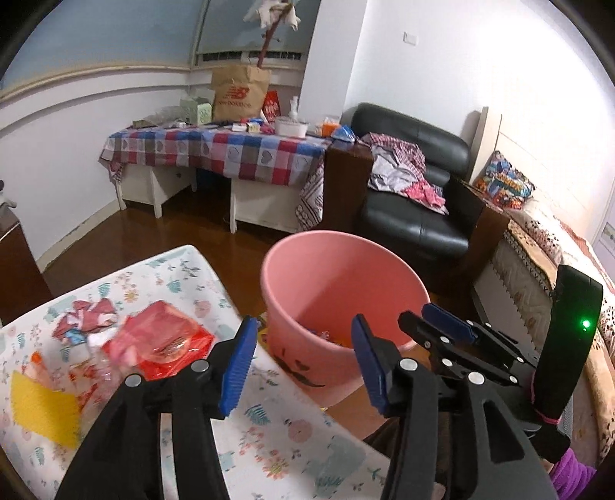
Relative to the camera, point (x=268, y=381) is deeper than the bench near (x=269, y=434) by 0.034 meters.
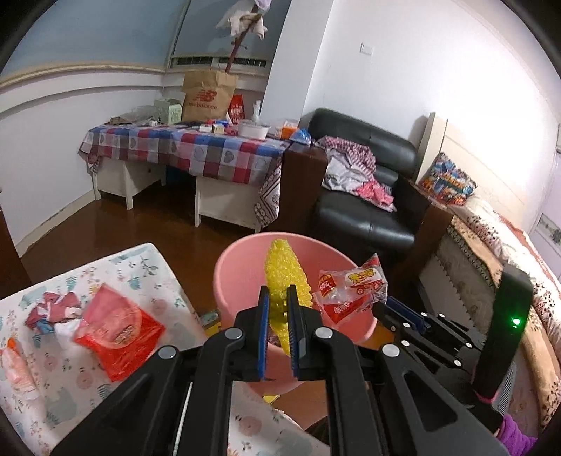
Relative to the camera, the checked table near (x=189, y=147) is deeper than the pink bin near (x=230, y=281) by 0.598 meters.
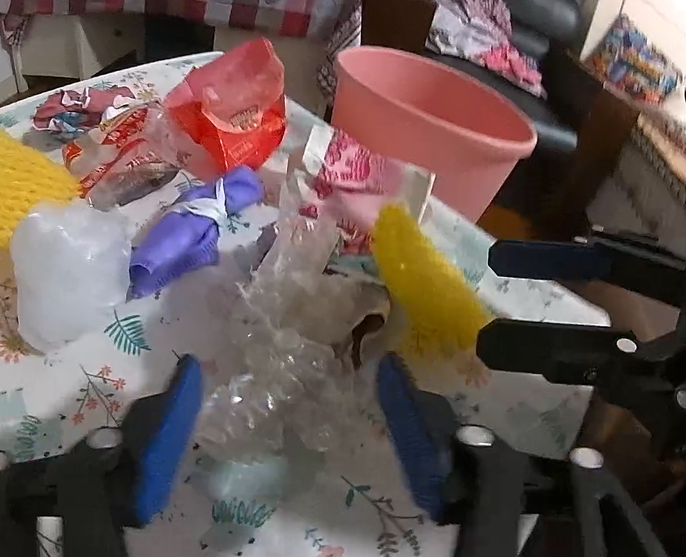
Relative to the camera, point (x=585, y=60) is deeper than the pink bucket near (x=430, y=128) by 0.973 meters.
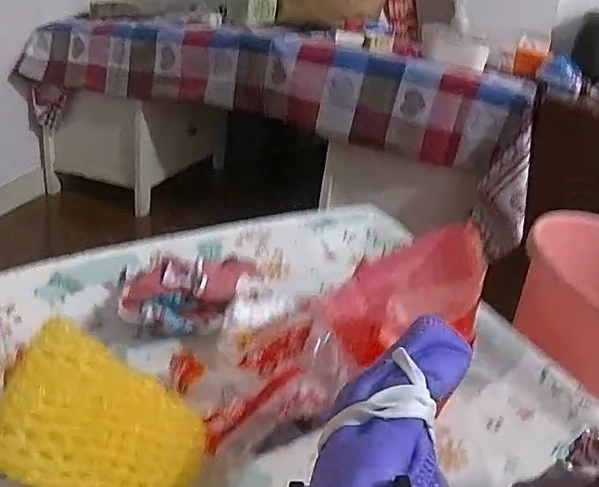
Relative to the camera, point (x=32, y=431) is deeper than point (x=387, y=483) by 0.029 meters.
